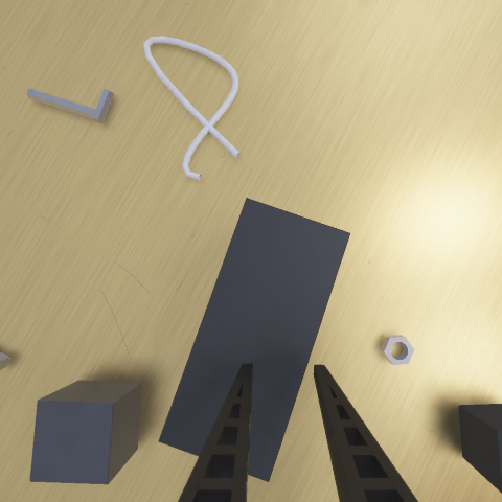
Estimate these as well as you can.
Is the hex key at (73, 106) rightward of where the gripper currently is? Nope.
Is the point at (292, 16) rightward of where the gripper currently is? Yep.
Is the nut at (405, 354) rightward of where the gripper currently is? Yep.
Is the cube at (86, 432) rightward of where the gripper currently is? Nope.
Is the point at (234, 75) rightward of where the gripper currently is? Nope.
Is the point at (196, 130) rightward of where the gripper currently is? Nope.
